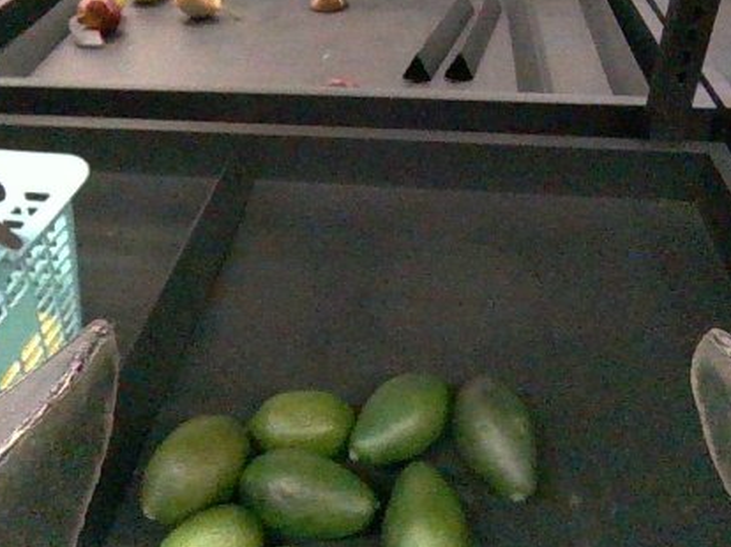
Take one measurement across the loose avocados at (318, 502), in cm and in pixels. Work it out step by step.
Actual size ≈ 9.6 cm
Opposite edges: (244, 473), (370, 523)
Size in the image = √((370 - 244)² + (523 - 473)²) = 136 px
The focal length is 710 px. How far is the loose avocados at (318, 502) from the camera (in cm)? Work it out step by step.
Depth = focal length × actual size / size in the image = 710 × 9.6 / 136 = 50.1 cm
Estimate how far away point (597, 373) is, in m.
0.614
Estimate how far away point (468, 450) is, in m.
0.522
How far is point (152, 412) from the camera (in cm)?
57.8
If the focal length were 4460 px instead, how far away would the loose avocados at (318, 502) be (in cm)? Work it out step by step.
Depth = focal length × actual size / size in the image = 4460 × 9.6 / 136 = 314.8 cm
